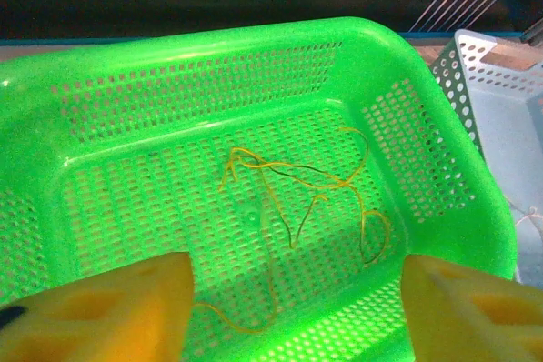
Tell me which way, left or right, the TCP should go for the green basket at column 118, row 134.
left
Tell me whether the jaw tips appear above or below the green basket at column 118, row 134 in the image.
below
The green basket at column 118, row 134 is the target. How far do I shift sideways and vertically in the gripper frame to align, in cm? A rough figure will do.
left by 15 cm and down by 6 cm
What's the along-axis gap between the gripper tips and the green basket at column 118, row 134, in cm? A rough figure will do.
20 cm
